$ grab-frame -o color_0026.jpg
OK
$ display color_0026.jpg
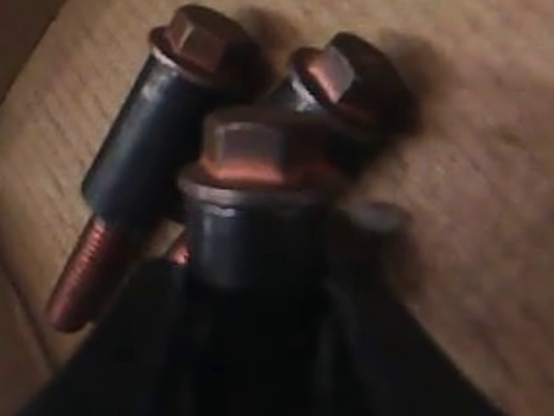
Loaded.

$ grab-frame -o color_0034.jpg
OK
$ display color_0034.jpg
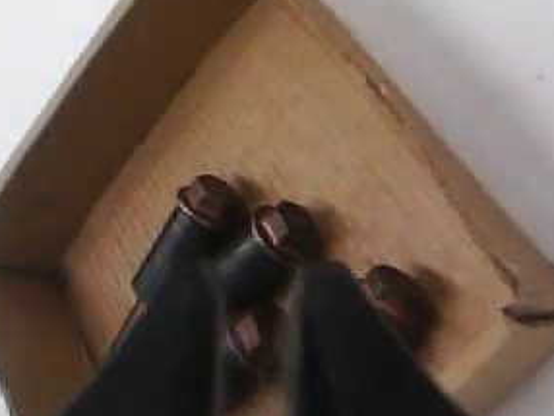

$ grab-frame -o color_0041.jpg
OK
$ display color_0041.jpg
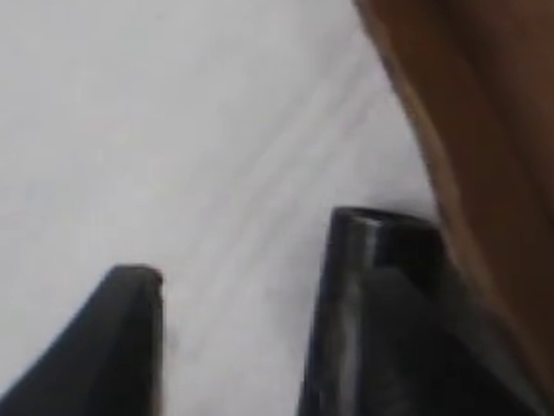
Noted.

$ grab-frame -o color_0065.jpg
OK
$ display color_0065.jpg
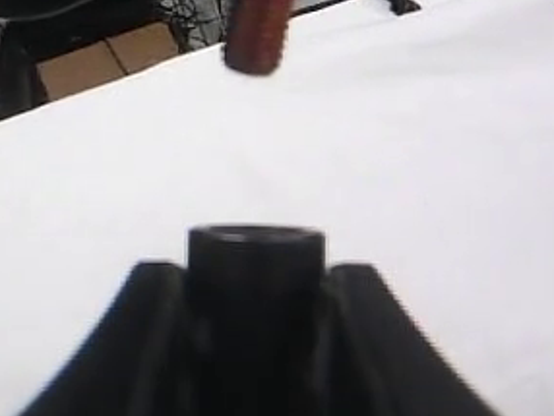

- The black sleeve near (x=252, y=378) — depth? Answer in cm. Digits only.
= 11.0
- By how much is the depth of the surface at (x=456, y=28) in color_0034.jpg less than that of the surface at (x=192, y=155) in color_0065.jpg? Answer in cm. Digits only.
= 40.5
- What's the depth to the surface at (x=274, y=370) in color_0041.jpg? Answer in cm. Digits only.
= 16.6
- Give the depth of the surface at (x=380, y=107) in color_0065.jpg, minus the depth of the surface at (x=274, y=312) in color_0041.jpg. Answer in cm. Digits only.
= 50.9
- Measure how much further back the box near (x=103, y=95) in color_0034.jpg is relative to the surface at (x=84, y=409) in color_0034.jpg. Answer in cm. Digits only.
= 21.9
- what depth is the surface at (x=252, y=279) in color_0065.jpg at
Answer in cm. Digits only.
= 11.0
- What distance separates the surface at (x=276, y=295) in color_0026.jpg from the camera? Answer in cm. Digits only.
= 10.9
